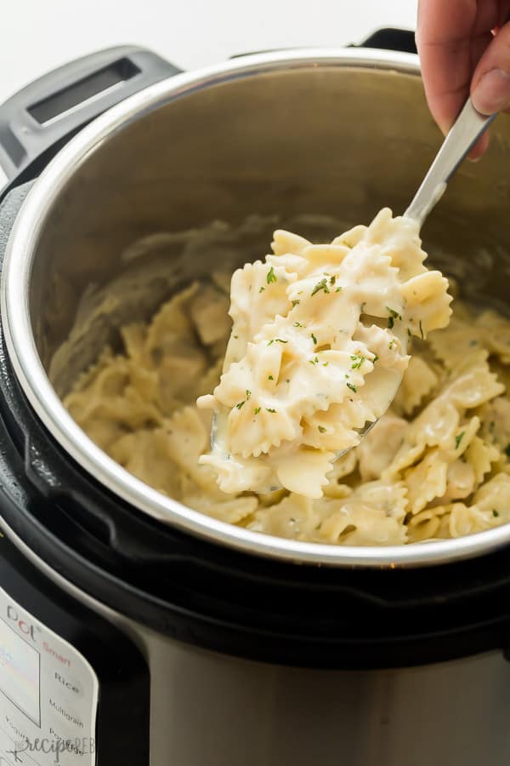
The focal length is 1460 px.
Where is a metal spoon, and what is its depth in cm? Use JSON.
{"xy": [432, 190], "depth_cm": 53.4}
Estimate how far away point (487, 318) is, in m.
0.643
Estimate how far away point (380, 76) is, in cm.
57.0
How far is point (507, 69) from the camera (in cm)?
51.9
